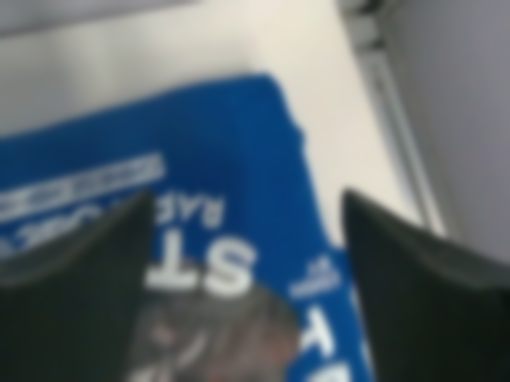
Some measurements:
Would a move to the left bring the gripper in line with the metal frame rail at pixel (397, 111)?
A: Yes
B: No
B
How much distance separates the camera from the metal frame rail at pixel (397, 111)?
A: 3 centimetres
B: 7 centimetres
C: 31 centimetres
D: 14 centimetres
C
